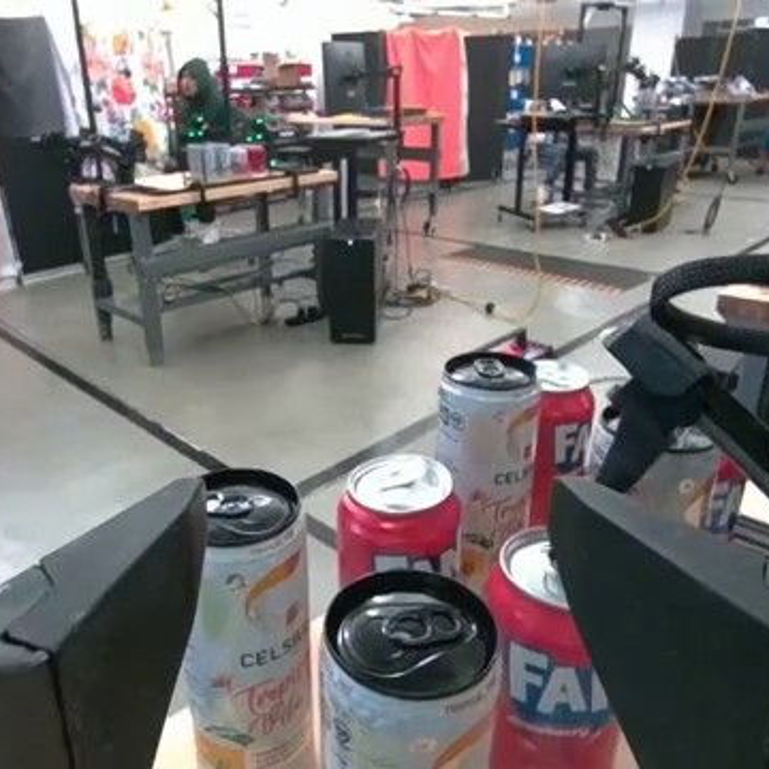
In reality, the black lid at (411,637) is 5.3 centimeters wide.
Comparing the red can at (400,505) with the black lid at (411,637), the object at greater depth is the red can.
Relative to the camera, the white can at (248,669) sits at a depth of 27.8 centimeters.
